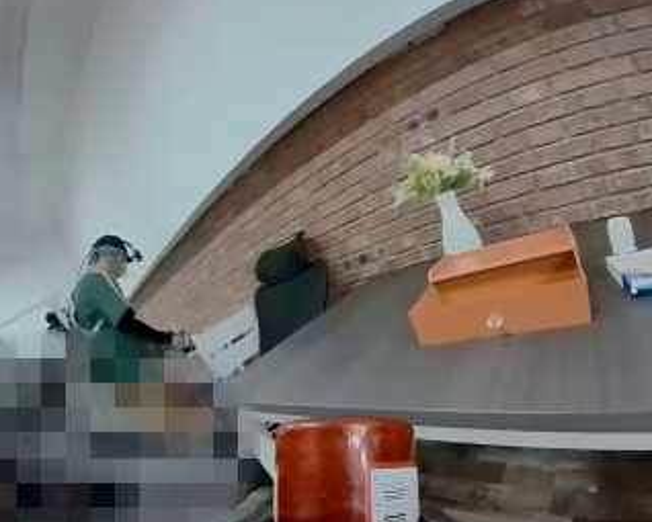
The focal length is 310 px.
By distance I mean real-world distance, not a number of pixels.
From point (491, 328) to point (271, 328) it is 1.087 meters.
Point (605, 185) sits 0.670 meters from the camera.
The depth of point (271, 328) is 1.324 meters.
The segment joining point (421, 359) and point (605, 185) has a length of 0.766 meters.
